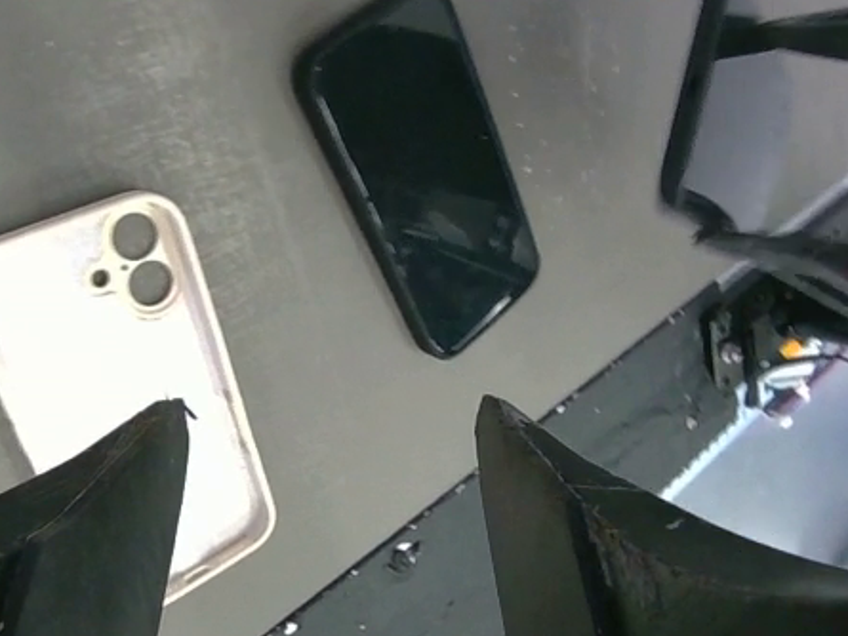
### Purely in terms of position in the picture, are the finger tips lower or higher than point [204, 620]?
higher

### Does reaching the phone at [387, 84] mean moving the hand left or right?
right

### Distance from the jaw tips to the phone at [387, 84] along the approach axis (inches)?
6.7

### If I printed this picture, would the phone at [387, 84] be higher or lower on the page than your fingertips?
higher

